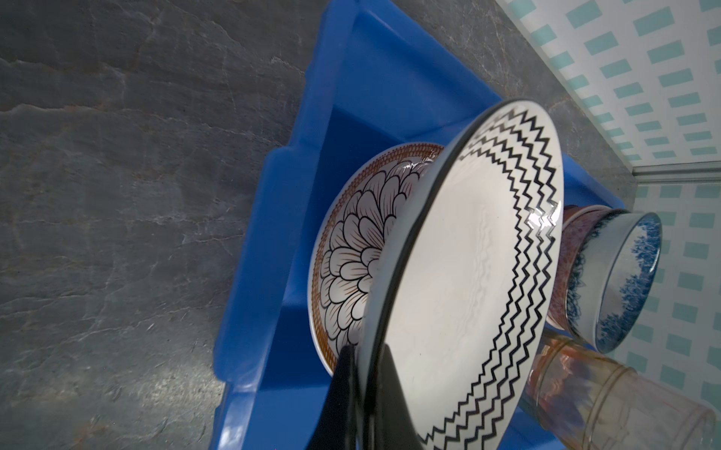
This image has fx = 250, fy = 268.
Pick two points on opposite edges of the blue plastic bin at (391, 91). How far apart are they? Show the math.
Real span ≈ 17.5 cm
Opposite edges: (225, 387), (425, 32)
Span in the image = √((425 − 225)² + (387 − 32)²) = 407 px
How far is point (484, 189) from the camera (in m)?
0.162
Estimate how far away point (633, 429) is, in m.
0.173
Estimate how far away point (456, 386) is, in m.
0.181
